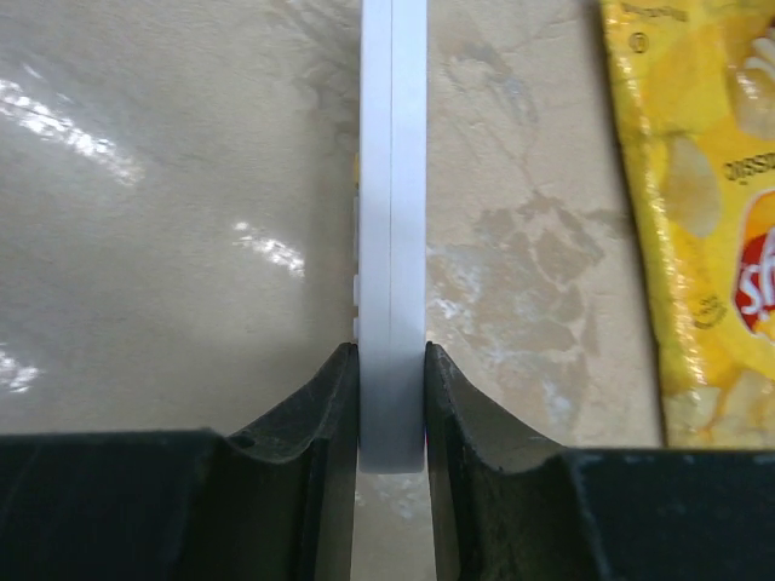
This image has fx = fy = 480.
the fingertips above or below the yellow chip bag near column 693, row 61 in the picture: Below.
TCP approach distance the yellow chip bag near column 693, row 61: 15 centimeters.
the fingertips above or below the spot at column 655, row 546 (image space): Above.
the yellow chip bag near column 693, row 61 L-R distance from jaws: Right by 14 centimeters.
